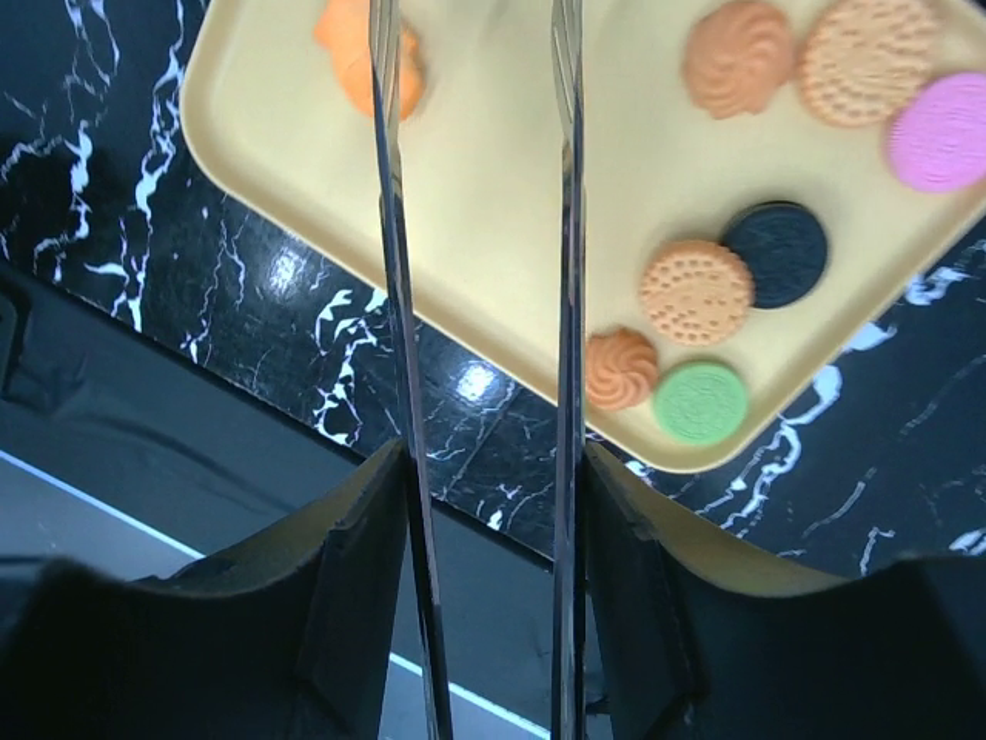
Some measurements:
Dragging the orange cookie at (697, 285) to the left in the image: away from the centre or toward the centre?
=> Toward the centre.
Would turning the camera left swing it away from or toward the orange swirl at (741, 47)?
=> Away from.
